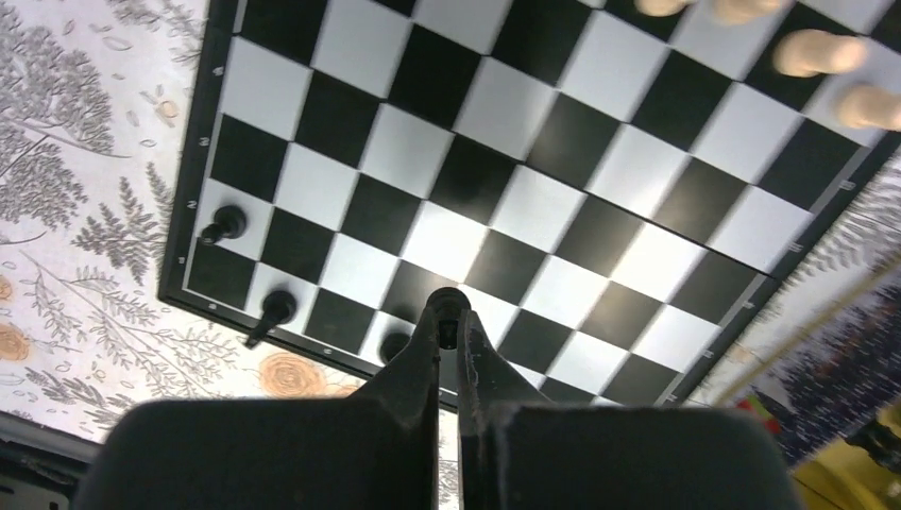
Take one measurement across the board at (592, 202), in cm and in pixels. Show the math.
Real size ≈ 30.4 cm
Edges: (175, 202), (849, 202)
Apparent size = 849 − 175 = 674 px
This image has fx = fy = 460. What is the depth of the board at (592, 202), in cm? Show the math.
Distance from the camera = focal length × real size ÷ apparent size = 460 × 30.4 ÷ 674 = 20.7 cm
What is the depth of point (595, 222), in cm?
20.6
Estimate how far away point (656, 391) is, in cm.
24.5
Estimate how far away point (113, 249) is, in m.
0.245
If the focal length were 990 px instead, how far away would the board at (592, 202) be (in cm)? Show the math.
Distance from the camera = focal length × real size ÷ apparent size = 990 × 30.4 ÷ 674 = 44.7 cm
